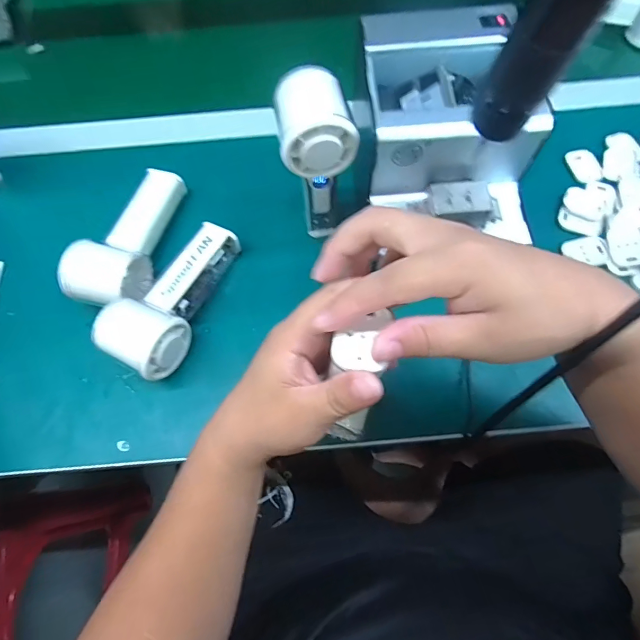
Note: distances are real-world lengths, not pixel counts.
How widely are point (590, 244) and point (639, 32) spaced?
32.0 centimetres

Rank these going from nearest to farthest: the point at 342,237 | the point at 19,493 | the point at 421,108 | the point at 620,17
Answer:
the point at 342,237 < the point at 421,108 < the point at 620,17 < the point at 19,493

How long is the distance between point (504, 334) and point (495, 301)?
18 mm

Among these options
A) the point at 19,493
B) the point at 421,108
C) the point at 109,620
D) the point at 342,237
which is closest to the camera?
the point at 342,237

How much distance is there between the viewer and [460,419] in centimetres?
34.9

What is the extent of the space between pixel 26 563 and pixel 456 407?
69.4cm

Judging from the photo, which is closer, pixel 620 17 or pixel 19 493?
pixel 620 17

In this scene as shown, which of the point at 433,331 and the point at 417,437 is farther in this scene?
the point at 417,437

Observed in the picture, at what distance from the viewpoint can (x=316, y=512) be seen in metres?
0.476

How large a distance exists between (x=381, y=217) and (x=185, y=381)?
28.5 cm

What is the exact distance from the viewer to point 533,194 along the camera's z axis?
16.69 inches

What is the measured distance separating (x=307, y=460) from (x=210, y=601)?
9.04 inches

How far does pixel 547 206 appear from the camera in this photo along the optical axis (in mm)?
423

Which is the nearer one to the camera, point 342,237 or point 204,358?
point 342,237

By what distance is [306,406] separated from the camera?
8.84 inches

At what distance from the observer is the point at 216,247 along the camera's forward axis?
393 millimetres

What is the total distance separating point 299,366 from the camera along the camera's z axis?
23.4cm

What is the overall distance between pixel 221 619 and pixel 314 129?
13.62 inches

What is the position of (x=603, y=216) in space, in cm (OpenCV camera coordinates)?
(28.3, -10.3, 41.6)

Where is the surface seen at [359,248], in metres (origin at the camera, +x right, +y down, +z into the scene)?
(0.021, -0.038, 0.220)

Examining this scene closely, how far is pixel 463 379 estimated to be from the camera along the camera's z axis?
13.71 inches

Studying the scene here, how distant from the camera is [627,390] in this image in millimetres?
237

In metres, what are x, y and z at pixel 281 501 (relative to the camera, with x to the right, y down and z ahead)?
(-0.044, 0.207, 0.476)
